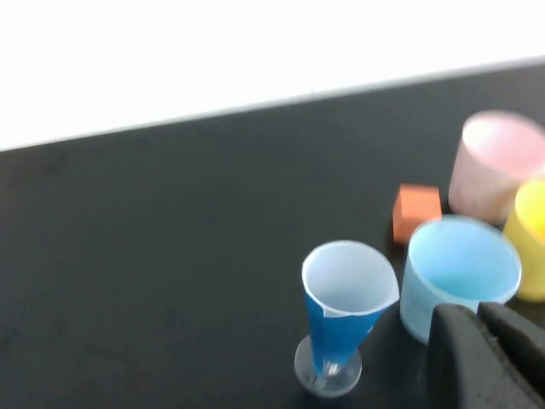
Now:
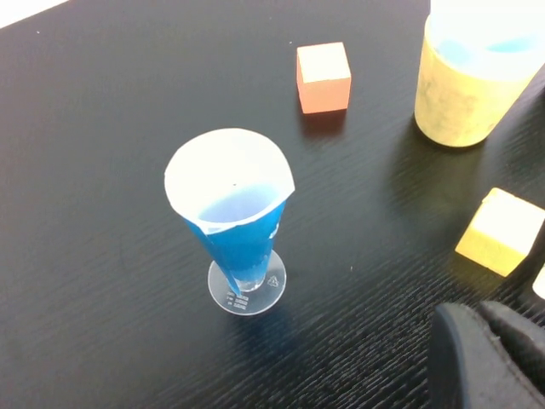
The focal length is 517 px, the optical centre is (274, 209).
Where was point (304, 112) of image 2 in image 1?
[394, 240]
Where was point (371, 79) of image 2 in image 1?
hidden
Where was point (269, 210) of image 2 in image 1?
[378, 310]
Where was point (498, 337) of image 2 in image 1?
on the gripper
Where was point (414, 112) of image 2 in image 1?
hidden
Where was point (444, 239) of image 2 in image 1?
hidden
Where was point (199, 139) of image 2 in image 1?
[330, 245]
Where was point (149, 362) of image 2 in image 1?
out of view
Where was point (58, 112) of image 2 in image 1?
[198, 194]
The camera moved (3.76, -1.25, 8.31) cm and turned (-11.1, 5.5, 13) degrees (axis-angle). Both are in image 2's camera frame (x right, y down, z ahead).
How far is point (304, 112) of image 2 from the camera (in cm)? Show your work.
Same point in image 1: (394, 240)
Lens distortion: small
Without the rotation = (394, 240) rotated by (11.1, -5.5, -13) degrees = (337, 118)
Parallax in x = 337 − 304 = 33 px
Pixels from centre = 337 − 274 = 63 px
Depth = (focal length × move right − pixels from centre × move ahead) ÷ parallax = (517 × 3.76 − 63 × 8.31) ÷ 33 = (1943.92 − 523.53) ÷ 33 = 1420.39 ÷ 33 = 43.0 cm
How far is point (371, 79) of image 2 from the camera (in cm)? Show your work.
Same point in image 1: hidden, so can't triangulate
Depth ≈ 44.8 cm
